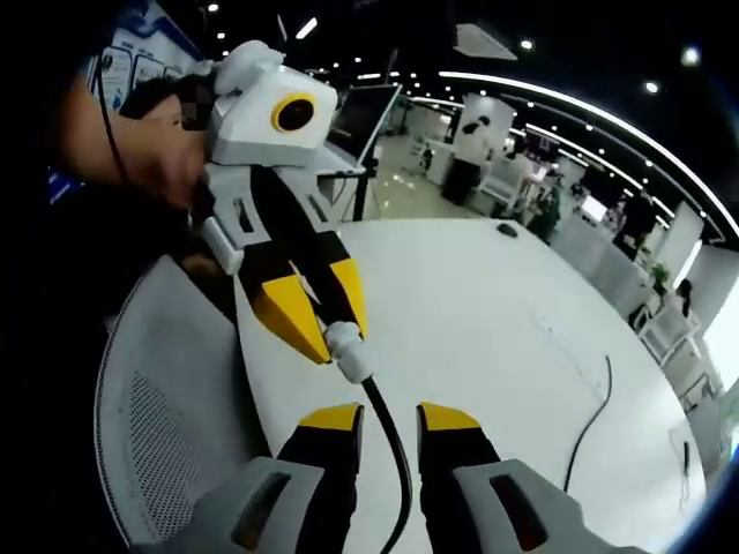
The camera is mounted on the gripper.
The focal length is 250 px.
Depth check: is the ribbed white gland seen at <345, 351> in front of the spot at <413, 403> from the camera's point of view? yes
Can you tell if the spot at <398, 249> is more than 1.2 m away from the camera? no
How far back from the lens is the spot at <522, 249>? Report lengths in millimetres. 815 mm
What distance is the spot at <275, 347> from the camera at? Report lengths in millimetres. 320 mm
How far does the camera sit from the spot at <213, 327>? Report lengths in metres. 0.278 m
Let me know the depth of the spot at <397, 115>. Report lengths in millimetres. 4721 mm
